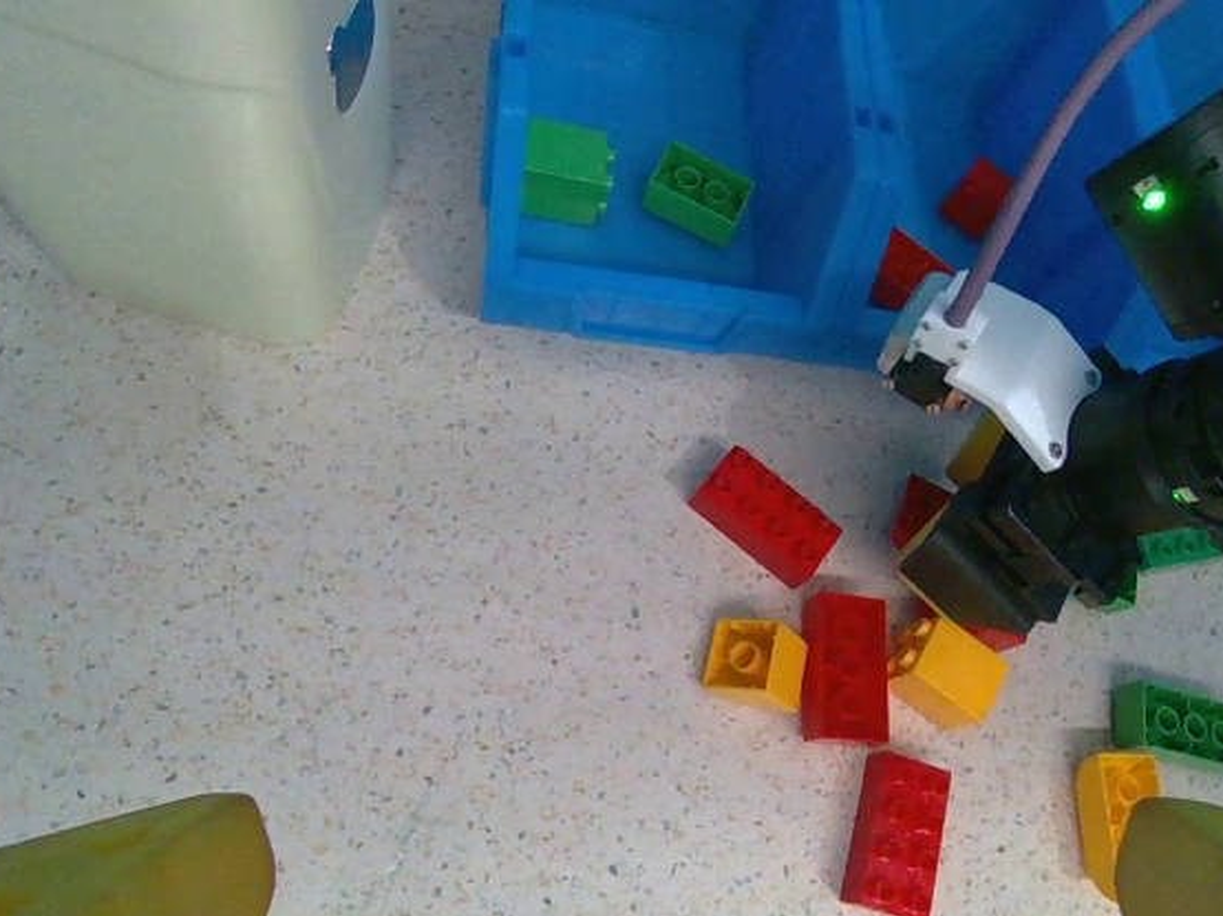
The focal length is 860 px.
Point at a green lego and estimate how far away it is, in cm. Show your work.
Pixel: (694, 193)
Edges: (656, 172), (740, 215)
Size in the image = √((740 − 656)² + (215 − 172)²) = 94 px
Physical size ≈ 4.8 cm
Distance = focal length × physical size / size in the image = 860 × 4.8 / 94 = 43.9 cm
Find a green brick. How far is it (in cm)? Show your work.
Pixel: (1186, 727)
Edges: (1176, 757), (1192, 695)
Size in the image = √((1192 − 1176)² + (757 − 695)²) = 64 px
Physical size ≈ 3.1 cm
Distance = focal length × physical size / size in the image = 860 × 3.1 / 64 = 41.7 cm
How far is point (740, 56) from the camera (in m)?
0.489
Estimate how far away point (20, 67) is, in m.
0.239
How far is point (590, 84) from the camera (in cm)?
46.0
